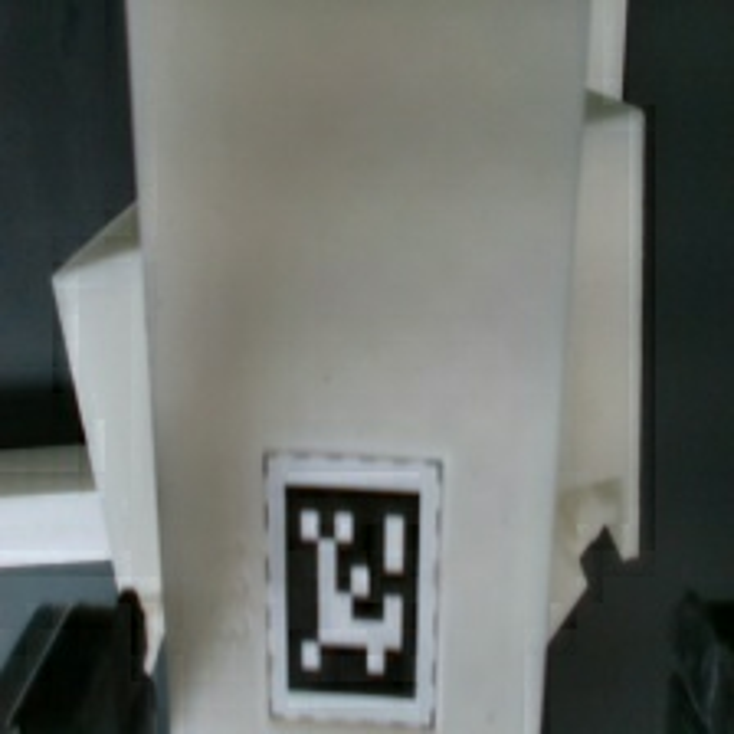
Please determine how far apart the tag at <352, 584> and the spot at pixel <388, 99> are. Measure in mm. Answer: 43
Give me the direct distance from the spot at pixel <607, 260> to the spot at <362, 296>. Measure in mm. Answer: 68
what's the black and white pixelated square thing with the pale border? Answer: It's a printed fiducial marker, similar to an AprilTag or ArUco tag.
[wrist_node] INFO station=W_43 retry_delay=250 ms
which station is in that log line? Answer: The station is W_43.
Going by depth from the camera, is the spot at <362, 296> the nearer one relative to the spot at pixel <90, 293>? Answer yes or no. Answer: Yes.
The tag at <352, 584> — depth, in mm? Answer: 85
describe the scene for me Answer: A broad off-white panel runs down the middle of the view, with a black and white patterned marker on its lower part. Angled off-white pieces stick out on both sides against a dark background. Dark gripper parts show at the bottom left and bottom right corners.
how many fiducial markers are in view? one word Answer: One
